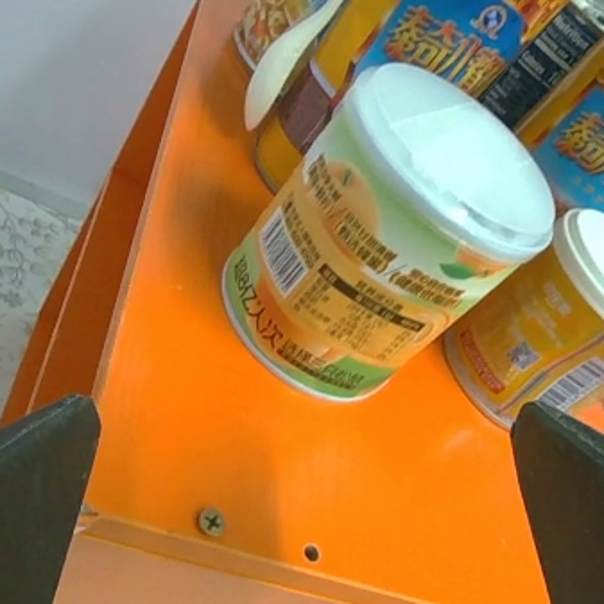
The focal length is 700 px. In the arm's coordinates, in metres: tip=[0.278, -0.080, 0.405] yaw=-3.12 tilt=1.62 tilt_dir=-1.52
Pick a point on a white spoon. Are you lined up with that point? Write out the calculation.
White spoon: pixel (280, 60)
Where the gripper would land if lowered vertically: (186, 519)
Error right in the picture ≈ -0.004 m
Error up in the picture ≈ 0.174 m
Picture right, in the arm's axes = (cos(yaw), sin(yaw)) = (cos(-3.12), sin(-3.12)) = (-1.000, -0.022)
Picture up, in the arm's axes = (-sin(yaw), cos(yaw)) = (0.022, -1.000)
Move = error right × picture right + error up × picture up = -0.004 × (-1.000, -0.022) + 0.174 × (0.022, -1.000) = (0.008, -0.174) m
Target = tip + move = (0.278, -0.080) + (0.008, -0.174) = (0.286, -0.254) m
Length of the move = √(0.008² + (-0.174)²) = 0.174 m
Lined up (within 0.02 m)? 0.174 ≥ 0.02, so no
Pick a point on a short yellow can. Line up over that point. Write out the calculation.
Short yellow can: pixel (594, 310)
Where the gripper would land if lowered vertically: (186, 519)
Error right in the picture ≈ 0.115 m
Error up in the picture ≈ 0.083 m
Picture right, in the arm's axes = (cos(yaw), sin(yaw)) = (cos(-3.12), sin(-3.12)) = (-1.000, -0.022)
Picture up, in the arm's axes = (-sin(yaw), cos(yaw)) = (0.022, -1.000)
Move = error right × picture right + error up × picture up = 0.115 × (-1.000, -0.022) + 0.083 × (0.022, -1.000) = (-0.113, -0.086) m
Target = tip + move = (0.278, -0.080) + (-0.113, -0.086) = (0.165, -0.166) m
Length of the move = √((-0.113)² + (-0.086)²) = 0.142 m
Lined up already (within 0.02 m)? 0.142 ≥ 0.02, so no
